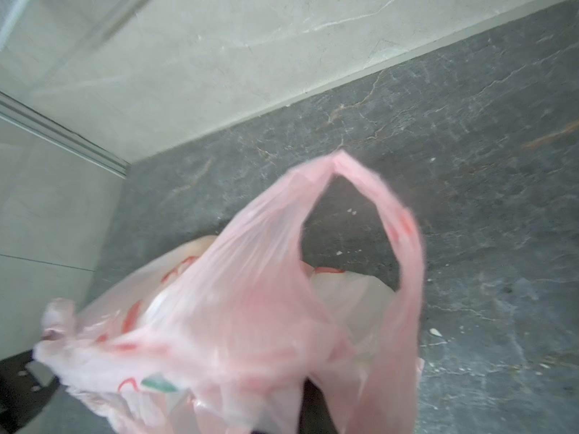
what depth is the spot at pixel (323,90) at
Report lengths in mm. -> ~412 millimeters
The spot at pixel (554,220) or the spot at pixel (223,127): which one is farther away from the camera? -> The spot at pixel (223,127)
Find the depth of the spot at pixel (23,19). Report lengths in mm. -> ~390 millimeters
